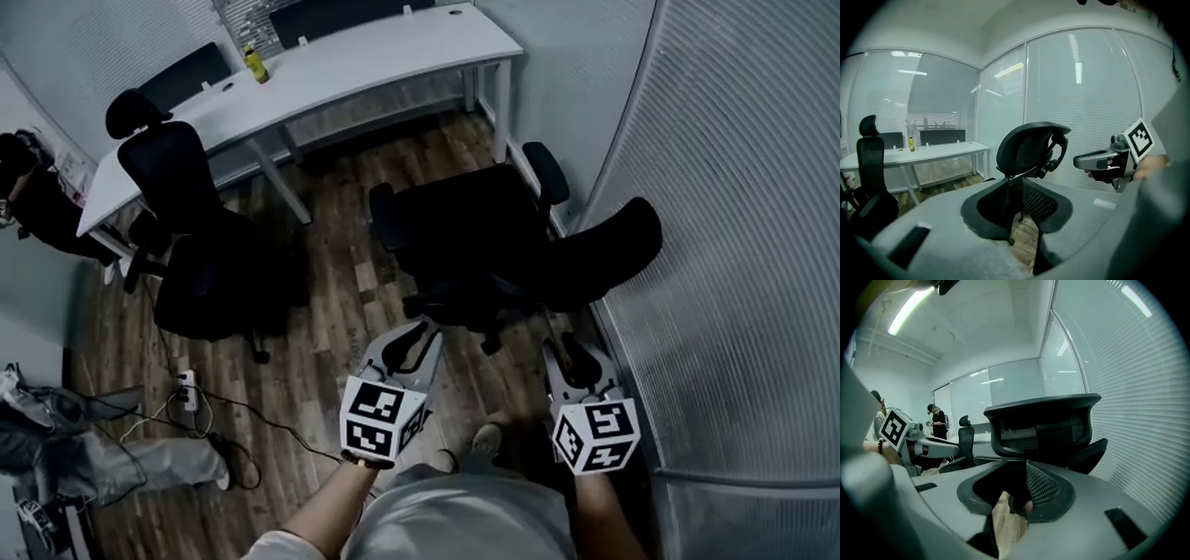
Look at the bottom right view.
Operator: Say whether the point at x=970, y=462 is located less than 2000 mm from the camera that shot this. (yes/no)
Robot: Yes.
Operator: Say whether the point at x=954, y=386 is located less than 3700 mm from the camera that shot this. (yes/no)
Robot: Yes.
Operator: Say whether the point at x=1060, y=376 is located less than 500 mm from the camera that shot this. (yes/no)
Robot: No.
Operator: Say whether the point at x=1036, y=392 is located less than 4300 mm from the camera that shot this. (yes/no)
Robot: Yes.
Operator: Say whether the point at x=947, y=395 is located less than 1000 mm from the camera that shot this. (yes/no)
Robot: No.
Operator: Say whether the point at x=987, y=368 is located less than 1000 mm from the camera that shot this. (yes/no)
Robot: No.
